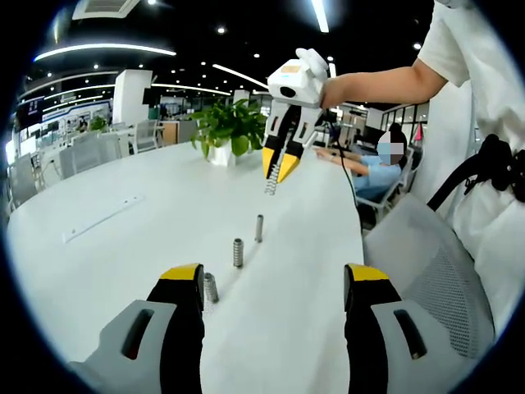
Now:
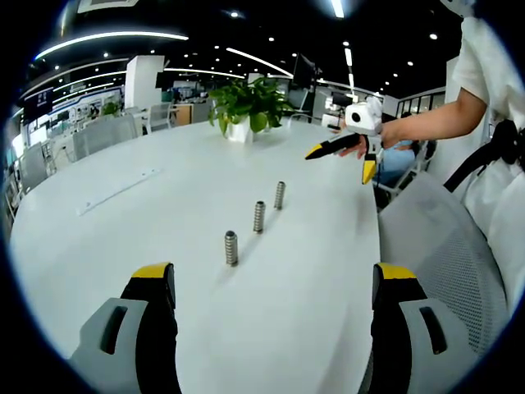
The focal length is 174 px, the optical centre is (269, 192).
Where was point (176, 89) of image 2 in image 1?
[164, 105]
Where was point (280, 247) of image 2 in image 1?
[260, 282]
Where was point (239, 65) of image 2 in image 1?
[225, 81]
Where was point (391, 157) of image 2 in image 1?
[377, 172]
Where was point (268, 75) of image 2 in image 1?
[254, 91]
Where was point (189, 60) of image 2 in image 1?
[176, 76]
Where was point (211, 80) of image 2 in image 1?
[197, 97]
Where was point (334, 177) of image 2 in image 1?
[317, 201]
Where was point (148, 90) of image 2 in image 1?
[135, 106]
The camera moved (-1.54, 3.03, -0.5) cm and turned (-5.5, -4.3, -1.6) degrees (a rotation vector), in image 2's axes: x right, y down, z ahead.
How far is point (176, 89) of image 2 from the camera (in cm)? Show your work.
Same point in image 1: (164, 105)
Lens distortion: too large to triangulate
Depth ≈ 466.2 cm
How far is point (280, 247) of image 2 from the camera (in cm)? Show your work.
Same point in image 1: (260, 282)
Lens distortion: too large to triangulate
Depth ≈ 26.3 cm
